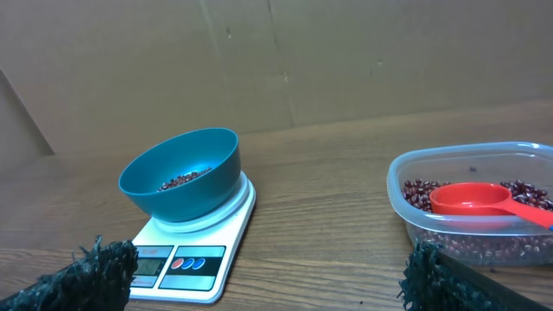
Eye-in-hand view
<question>how far left or right do the fingers have to go to be in line with the red scoop
(in millimeters) Answer in JSON. Use signs: + is right.</question>
<answer>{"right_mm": 200}</answer>
<question>Approach-axis distance from fingertips to the white scale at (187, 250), please. (in millimeters) Answer in JSON.</question>
<answer>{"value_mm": 189}</answer>
<question>What is the remaining forward travel for the fingers to reach the blue bowl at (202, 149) (millimeters)? Answer in JSON.</question>
<answer>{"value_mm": 353}</answer>
<question>distance from camera to the red scoop (millimeters)? Answer in JSON.</question>
<answer>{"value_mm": 271}</answer>
<question>quick check: the blue bowl left or right of the tool tip
Answer in JSON.</question>
<answer>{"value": "left"}</answer>
